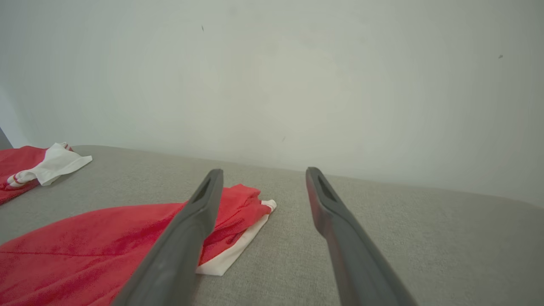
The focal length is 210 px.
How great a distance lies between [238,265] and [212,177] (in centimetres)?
14.5

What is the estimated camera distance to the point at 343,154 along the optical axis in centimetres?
50.0

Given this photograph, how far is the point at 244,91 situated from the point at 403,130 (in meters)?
0.367

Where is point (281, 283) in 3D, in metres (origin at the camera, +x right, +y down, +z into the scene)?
(0.008, 0.108, 0.196)

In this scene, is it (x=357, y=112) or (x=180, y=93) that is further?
(x=180, y=93)

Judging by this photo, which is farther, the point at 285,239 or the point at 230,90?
the point at 230,90

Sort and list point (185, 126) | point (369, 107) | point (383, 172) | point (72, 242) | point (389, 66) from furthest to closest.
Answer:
point (185, 126) > point (383, 172) > point (369, 107) > point (389, 66) > point (72, 242)

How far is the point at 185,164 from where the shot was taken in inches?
16.03

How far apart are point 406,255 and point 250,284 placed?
170 millimetres

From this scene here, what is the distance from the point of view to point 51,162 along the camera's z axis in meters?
0.352

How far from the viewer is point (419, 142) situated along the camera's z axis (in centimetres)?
44.1

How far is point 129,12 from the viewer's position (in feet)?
1.563

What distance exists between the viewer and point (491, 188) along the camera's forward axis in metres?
0.441

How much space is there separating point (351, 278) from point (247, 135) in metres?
0.512

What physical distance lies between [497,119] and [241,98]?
532 mm

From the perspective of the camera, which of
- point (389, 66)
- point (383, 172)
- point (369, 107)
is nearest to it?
point (389, 66)

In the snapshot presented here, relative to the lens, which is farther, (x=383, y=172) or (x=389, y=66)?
(x=383, y=172)

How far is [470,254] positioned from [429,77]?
12.68 inches

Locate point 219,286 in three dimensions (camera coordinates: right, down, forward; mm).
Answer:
(-51, 110, 194)

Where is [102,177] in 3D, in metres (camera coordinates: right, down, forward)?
(-0.304, 0.013, 0.360)

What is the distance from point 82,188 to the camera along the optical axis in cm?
33.2

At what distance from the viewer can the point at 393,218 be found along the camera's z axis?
27.4cm

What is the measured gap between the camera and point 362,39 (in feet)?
1.261
